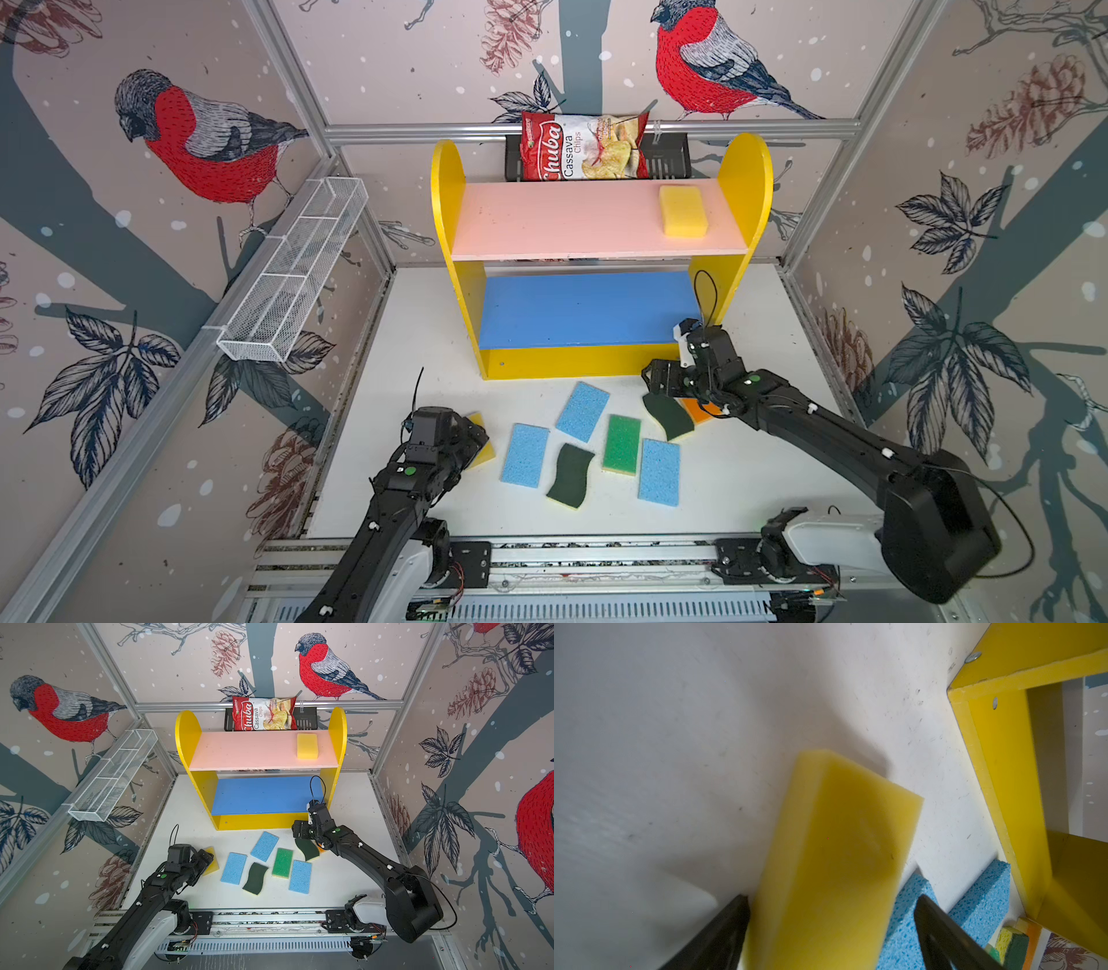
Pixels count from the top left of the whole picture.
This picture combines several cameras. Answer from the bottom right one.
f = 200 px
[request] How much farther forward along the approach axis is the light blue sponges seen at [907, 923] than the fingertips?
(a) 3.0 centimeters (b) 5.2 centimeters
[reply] a
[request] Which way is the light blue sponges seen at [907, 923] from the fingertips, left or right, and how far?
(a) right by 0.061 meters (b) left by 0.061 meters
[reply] a
